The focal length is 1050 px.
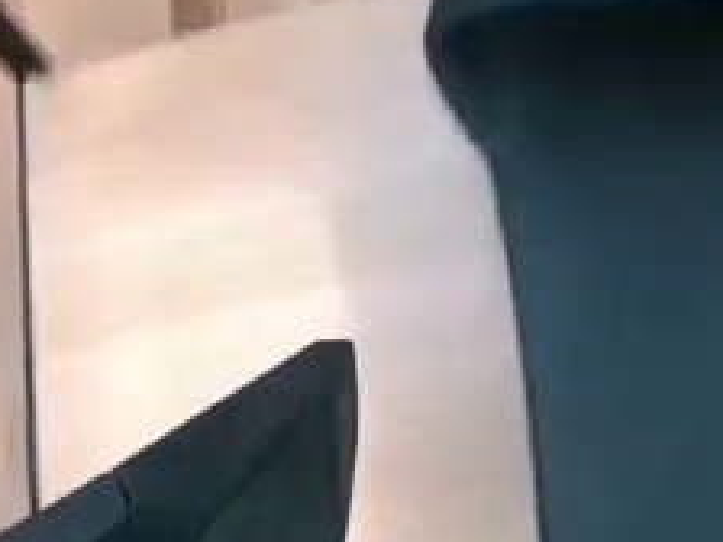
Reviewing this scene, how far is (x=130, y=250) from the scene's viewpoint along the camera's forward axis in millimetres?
252

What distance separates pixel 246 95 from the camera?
0.262 metres

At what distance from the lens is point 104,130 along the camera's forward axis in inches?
10.48

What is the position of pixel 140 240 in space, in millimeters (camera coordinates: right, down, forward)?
(-50, -8, 253)

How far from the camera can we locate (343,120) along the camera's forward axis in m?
0.254

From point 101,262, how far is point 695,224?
13.6 centimetres

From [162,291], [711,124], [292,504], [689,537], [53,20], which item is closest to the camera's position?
[292,504]

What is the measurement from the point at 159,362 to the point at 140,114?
2.55 inches

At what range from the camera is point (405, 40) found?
0.259m

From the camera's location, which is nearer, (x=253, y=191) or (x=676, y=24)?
(x=676, y=24)

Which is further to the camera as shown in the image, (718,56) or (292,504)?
(718,56)

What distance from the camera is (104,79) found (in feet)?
0.893

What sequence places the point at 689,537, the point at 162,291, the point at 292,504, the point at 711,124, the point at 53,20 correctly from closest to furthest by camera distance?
1. the point at 292,504
2. the point at 689,537
3. the point at 711,124
4. the point at 162,291
5. the point at 53,20

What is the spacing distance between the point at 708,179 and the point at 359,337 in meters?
0.083

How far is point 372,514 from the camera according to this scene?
0.219 meters

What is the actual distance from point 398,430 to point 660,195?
7.4 centimetres

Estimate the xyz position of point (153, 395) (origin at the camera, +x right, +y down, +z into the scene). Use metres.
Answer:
(-0.044, 0.027, 0.238)

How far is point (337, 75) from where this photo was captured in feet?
0.850

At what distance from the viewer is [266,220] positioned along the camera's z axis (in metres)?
0.248

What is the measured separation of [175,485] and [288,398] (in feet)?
0.056

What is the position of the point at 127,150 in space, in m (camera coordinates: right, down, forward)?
(-0.056, -0.030, 0.263)

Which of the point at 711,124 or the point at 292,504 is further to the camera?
the point at 711,124

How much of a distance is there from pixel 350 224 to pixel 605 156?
65 mm
